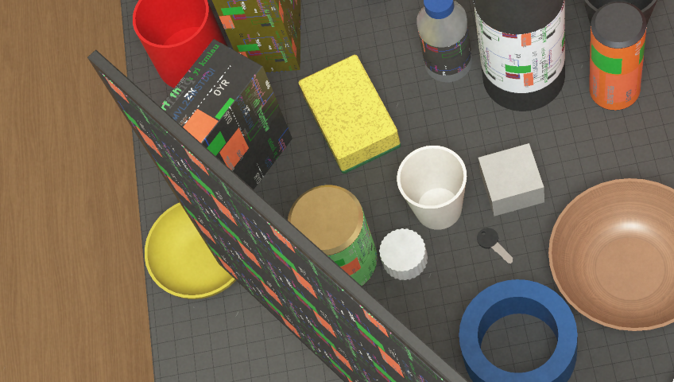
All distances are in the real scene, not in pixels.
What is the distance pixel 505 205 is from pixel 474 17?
0.788 ft

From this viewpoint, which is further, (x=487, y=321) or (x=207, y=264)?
(x=207, y=264)

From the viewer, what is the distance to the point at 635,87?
1363mm

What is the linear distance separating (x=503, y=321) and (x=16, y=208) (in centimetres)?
141.0

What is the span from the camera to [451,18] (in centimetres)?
135.4

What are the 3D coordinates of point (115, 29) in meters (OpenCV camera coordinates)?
(-0.439, -0.319, 2.633)

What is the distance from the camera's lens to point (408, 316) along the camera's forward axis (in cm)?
133.5

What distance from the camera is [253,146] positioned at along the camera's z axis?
1372mm

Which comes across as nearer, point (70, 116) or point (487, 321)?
point (487, 321)

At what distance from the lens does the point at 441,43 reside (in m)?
1.370

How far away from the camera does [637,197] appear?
1.321 m

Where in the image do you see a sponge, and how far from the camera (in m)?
[350, 114], 1.401 m

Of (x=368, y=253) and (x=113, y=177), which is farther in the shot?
(x=113, y=177)

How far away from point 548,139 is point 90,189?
129.1cm

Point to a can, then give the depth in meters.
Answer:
(617, 55), 1.291 meters

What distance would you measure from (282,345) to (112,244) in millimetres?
1146

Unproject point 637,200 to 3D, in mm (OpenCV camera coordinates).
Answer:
(300, 9, 1322)

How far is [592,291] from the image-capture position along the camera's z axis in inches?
51.53

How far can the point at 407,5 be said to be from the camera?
149.2cm
